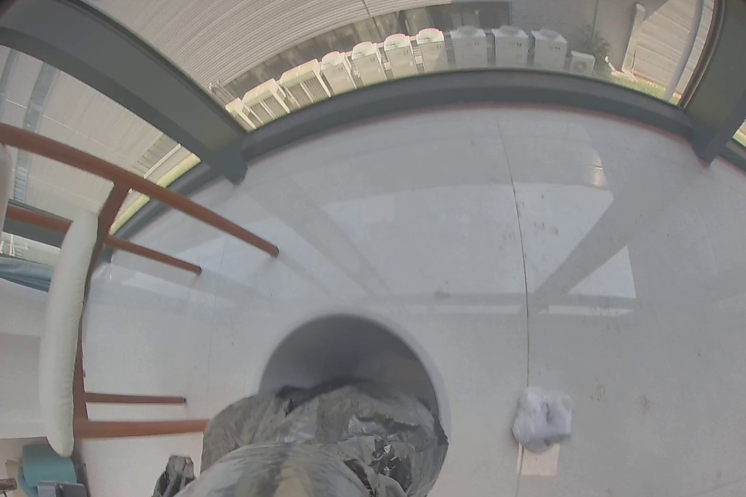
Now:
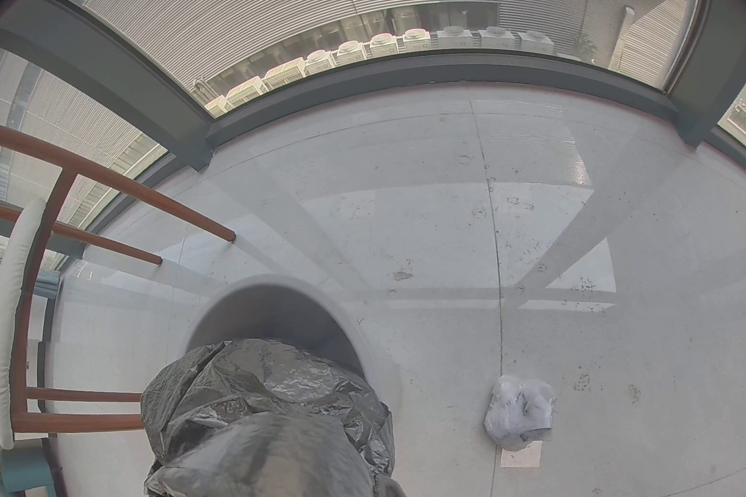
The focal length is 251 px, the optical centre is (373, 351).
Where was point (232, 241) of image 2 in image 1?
[275, 256]
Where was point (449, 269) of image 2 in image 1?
[482, 289]
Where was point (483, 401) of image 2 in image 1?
[511, 409]
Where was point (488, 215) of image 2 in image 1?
[517, 238]
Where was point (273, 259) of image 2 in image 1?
[316, 275]
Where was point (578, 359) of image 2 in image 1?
[595, 372]
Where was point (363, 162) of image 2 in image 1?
[399, 184]
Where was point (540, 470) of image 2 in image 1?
[559, 471]
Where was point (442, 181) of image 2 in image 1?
[474, 206]
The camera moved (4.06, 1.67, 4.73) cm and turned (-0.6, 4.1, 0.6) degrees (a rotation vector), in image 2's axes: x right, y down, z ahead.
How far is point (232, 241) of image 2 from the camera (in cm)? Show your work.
Same point in image 1: (275, 256)
Lens distortion: too large to triangulate
Depth by eye: about 53.5 cm
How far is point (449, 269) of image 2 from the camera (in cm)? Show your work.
Same point in image 1: (482, 289)
Lens distortion: small
With the camera's turn undone = (482, 289) rotated by (0.6, -4.1, -0.6) degrees = (461, 287)
Shift in y = 287 - 269 = 18 px
Pixels from centre = 287 - 351 = -64 px
Depth = (focal length * move down - pixels from centre * move ahead) / shift = (251 * 1.67 - (-64) * 4.73) / 18 = (419.17 - (-302.72)) / 18 = 721.89 / 18 = 40.1 cm
